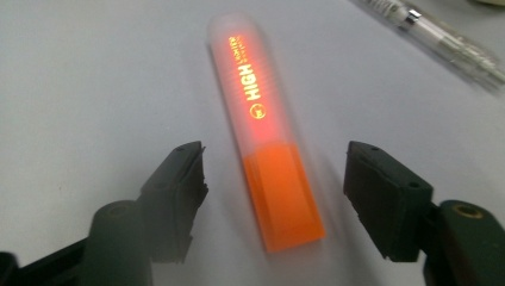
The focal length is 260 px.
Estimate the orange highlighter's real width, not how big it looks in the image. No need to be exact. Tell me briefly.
Somewhere near 1 inch.
